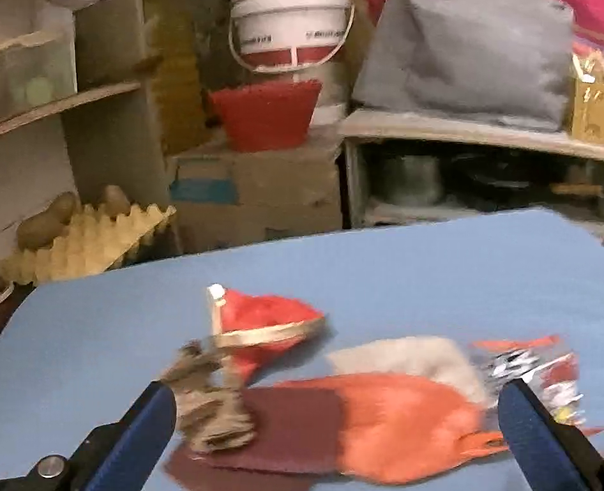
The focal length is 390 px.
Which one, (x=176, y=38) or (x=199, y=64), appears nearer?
(x=176, y=38)

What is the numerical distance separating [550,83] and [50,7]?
102.5cm

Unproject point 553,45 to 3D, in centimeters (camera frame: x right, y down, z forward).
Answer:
(49.7, -42.3, 60.8)

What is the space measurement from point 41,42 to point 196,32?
556 millimetres

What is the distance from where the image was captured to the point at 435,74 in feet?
2.54

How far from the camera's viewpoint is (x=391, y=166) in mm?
852

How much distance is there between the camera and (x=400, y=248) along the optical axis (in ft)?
1.38

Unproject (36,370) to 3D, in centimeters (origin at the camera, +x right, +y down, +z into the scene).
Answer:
(-25.8, 11.2, 30.0)

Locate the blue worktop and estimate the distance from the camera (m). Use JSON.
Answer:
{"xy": [397, 263], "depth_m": 0.396}

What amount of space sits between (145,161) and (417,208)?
593mm

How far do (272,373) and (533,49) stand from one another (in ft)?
2.54

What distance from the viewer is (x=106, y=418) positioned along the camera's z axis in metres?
0.25

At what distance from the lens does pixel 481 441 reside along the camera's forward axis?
7.32 inches

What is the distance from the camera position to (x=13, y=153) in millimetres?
634

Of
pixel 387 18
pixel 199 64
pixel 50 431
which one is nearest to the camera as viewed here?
pixel 50 431

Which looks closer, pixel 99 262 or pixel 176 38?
pixel 99 262

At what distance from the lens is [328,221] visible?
69.4 centimetres

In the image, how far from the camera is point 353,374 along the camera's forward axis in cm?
23.7
